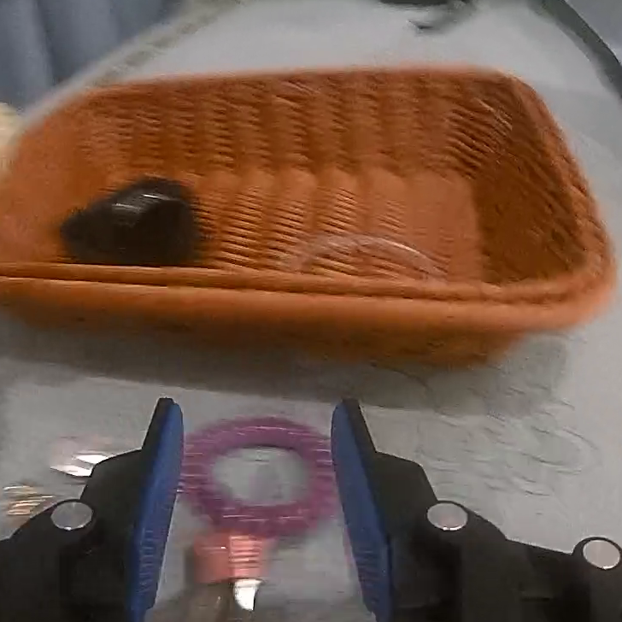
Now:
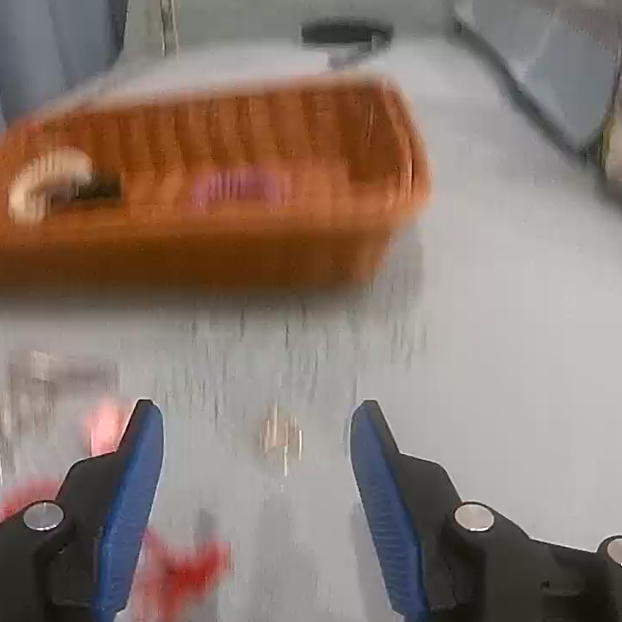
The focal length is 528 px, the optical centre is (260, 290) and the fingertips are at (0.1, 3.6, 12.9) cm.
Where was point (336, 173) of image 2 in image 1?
[458, 191]
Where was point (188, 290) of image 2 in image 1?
[278, 360]
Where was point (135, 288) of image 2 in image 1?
[213, 347]
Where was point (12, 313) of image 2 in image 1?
[55, 361]
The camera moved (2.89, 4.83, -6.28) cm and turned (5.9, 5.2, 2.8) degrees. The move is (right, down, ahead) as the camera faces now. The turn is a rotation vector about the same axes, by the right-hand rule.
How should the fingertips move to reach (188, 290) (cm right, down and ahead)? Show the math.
Same point in image 1: (278, 360)
Lens distortion: small
Corrected for the turn = (278, 360) rotated by (-5.9, -5.2, -2.8) degrees = (235, 417)
Parallax in y = 417 - 290 = 127 px
Pixels from centre = 417 - 290 = 127 px
Depth = (focal length * move down - pixels from centre * move ahead) / parallax = (528 * 4.83 - 127 * (-6.28)) / 127 = (2550.24 - (-797.56)) / 127 = 3347.8 / 127 = 26.4 cm
Right of the camera = (x - centre x) * depth / focal length = (188 - 260) * 26.4 / 528 = -3.6 cm
Down from the camera = (y - centre y) * depth / focal length = (290 - 290) * 26.4 / 528 = 0.0 cm
From the fingertips = (right, down, depth) - fingertips = (-3.6, 0.0, 26.4) - (0.1, 3.6, 12.9) = (-3.7, -3.6, 13.5) cm
Is that point where the fingertips would close? no
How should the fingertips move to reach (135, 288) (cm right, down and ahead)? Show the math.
Same point in image 1: (213, 347)
Lens distortion: small
Corrected for the turn = (213, 347) rotated by (-5.9, -5.2, -2.8) degrees = (167, 407)
Parallax in y = 407 - 288 = 119 px
Pixels from centre = 407 - 290 = 117 px
Depth = (focal length * move down - pixels from centre * move ahead) / parallax = (528 * 4.83 - 117 * (-6.28)) / 119 = (2550.24 - (-734.76)) / 119 = 3285 / 119 = 27.6 cm
Right of the camera ~ -6.7 cm
Down from the camera ~ -0.1 cm
From the fingertips = (right, down, depth) - fingertips = (-6.7, -0.1, 27.6) - (0.1, 3.6, 12.9) = (-6.8, -3.7, 14.7) cm
Is that point where the fingertips would close? no
